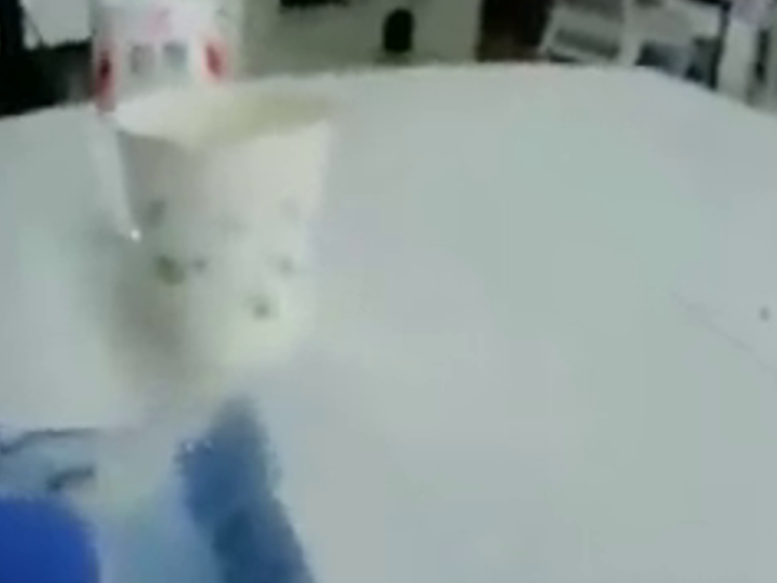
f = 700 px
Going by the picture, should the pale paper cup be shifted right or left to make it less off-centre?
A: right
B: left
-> A
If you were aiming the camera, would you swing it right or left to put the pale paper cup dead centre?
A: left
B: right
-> A
